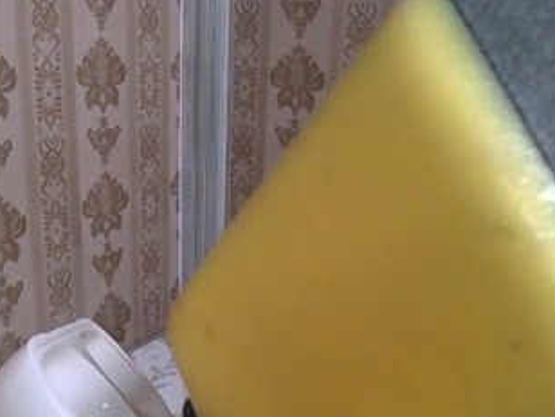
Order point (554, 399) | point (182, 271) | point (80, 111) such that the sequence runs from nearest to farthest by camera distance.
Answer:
point (554, 399)
point (80, 111)
point (182, 271)

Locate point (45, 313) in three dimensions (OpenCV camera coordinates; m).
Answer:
(-0.237, 0.106, 0.699)

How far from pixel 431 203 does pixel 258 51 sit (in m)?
0.781

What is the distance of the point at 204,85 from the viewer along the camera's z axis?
828 mm

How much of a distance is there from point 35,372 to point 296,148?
31 millimetres

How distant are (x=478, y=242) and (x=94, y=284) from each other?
0.743 metres

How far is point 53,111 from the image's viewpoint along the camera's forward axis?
67.4cm

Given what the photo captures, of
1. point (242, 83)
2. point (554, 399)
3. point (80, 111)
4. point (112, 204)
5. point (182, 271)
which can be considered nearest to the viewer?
point (554, 399)

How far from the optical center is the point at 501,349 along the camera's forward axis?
0.155ft

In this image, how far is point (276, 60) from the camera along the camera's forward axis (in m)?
0.798

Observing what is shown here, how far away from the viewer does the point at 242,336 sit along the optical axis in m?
0.060

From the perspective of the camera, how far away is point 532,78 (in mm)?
49

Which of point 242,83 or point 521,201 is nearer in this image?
point 521,201

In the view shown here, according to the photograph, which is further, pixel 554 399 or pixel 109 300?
pixel 109 300

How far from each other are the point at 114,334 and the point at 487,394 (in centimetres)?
78.6

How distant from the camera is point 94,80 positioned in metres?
0.716

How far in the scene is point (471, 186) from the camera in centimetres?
4.8

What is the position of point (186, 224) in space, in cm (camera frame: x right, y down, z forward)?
(-11.3, 2.1, 87.0)

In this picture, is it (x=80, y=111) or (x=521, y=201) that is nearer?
(x=521, y=201)

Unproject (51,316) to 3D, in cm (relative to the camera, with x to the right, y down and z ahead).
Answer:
(-23.4, 11.1, 70.7)

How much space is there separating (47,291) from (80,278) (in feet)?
0.145

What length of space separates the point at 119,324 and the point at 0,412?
2.504ft

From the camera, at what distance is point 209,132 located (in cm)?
84.2
